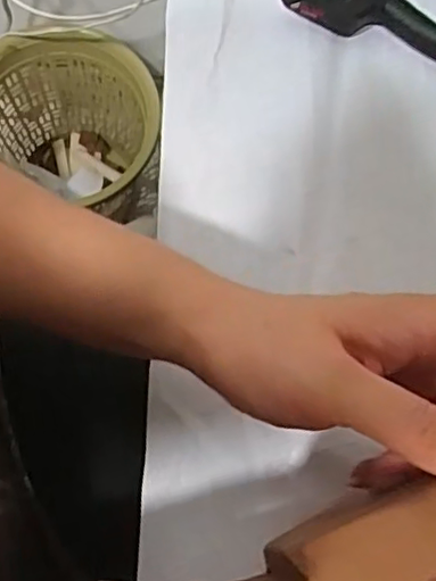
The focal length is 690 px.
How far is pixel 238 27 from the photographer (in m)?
0.415

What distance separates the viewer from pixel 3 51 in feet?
2.908

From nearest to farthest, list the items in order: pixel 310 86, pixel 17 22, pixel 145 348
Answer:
1. pixel 145 348
2. pixel 310 86
3. pixel 17 22

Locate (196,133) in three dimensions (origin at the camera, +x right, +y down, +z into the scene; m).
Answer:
(-0.013, -0.095, 0.407)

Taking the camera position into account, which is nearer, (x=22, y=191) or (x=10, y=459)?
(x=22, y=191)

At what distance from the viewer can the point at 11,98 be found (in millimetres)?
974

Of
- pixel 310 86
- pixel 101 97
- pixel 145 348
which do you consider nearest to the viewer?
pixel 145 348

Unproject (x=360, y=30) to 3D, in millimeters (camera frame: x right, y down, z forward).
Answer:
(84, -155, 402)

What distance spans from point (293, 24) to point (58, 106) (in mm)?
726

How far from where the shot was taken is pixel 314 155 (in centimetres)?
38.3

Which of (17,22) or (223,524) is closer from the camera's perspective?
(223,524)

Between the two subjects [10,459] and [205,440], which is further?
[10,459]

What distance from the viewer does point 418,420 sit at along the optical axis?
222mm

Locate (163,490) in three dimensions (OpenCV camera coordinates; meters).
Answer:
(-0.030, 0.108, 0.379)

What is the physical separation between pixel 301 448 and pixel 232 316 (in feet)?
0.395

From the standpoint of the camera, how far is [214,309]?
0.260m

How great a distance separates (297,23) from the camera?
0.404 metres

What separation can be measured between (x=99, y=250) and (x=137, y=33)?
0.734m

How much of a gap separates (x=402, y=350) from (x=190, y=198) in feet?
0.647

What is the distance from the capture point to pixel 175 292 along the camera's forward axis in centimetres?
26.6

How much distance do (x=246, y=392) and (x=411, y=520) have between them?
0.064m

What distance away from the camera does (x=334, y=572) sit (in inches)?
8.12

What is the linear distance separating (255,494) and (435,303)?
16.0cm
